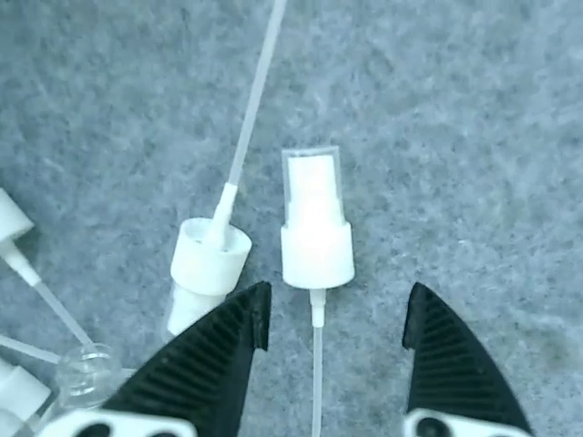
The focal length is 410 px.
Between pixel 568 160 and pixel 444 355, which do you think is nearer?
pixel 444 355

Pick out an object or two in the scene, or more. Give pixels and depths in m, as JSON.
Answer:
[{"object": "carpet", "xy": [455, 109], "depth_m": 0.126}]

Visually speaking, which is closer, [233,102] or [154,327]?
[233,102]

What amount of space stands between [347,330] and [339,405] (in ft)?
0.104

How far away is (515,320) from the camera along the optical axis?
0.466 ft

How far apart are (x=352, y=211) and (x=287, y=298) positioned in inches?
1.54

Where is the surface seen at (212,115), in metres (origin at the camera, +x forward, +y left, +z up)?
(0.132, 0.029, 0.034)

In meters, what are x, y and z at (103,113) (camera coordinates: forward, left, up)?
(0.135, 0.065, 0.035)

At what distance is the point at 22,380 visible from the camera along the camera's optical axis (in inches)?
6.18

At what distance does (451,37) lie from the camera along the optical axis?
12.1 cm

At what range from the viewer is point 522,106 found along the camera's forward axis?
124 mm

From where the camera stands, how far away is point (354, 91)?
0.127 metres

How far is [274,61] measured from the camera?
0.127m

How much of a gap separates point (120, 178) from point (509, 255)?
0.133m

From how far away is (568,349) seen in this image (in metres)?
0.144

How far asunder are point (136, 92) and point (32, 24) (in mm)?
38

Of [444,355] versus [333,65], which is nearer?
[444,355]

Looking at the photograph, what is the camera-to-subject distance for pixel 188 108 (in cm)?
13.3
